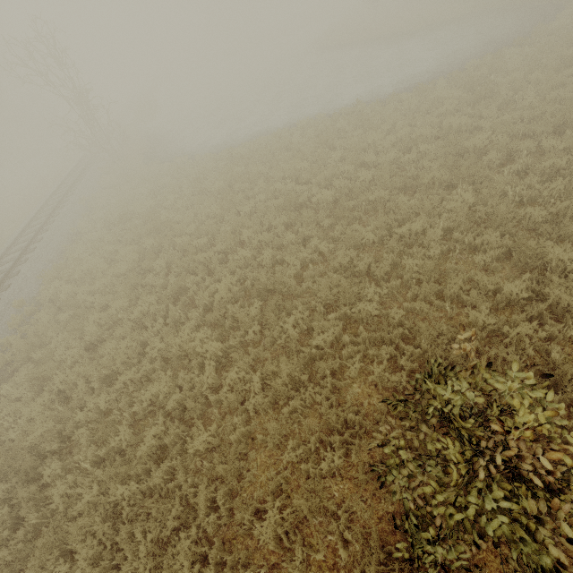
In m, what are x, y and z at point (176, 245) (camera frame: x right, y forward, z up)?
(-4.12, 10.75, 1.53)

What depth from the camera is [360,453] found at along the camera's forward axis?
15.3 ft

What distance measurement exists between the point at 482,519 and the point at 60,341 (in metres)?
10.9

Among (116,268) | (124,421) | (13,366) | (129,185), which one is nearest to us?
(124,421)

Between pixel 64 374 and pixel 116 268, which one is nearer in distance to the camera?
pixel 64 374

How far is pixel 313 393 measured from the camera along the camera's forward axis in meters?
5.31

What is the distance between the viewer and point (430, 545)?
9.92 ft

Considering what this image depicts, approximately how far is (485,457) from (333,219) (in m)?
6.94

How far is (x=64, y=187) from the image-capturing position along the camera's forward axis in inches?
840

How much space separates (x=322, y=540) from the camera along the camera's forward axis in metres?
4.09

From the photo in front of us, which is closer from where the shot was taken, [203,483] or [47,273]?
[203,483]

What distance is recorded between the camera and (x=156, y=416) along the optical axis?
6074 millimetres

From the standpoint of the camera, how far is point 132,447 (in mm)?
5855

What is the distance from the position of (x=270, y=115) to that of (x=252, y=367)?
19444 millimetres

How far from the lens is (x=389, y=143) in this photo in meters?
10.4

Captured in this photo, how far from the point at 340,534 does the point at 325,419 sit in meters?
1.59

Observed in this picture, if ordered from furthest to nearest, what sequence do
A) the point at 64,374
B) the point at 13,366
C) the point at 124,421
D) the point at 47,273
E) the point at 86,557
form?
the point at 47,273, the point at 13,366, the point at 64,374, the point at 124,421, the point at 86,557

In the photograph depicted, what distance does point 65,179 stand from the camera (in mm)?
22859

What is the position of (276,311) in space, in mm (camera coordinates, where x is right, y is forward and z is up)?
(-247, 6879, -591)

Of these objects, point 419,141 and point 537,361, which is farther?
point 419,141

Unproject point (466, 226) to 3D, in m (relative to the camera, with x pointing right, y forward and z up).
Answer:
(4.30, 6.87, 1.45)
